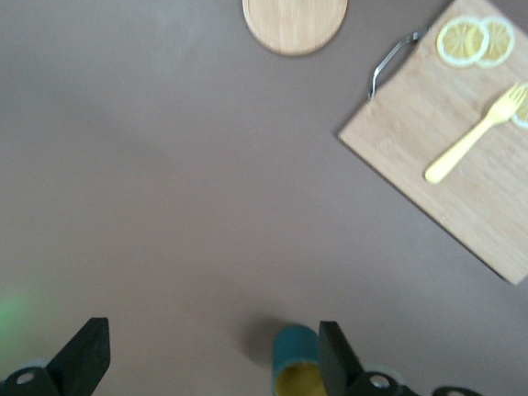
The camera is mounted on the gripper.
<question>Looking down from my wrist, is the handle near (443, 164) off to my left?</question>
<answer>No</answer>
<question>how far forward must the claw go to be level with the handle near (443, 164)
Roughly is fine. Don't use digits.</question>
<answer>Thirty-two centimetres</answer>
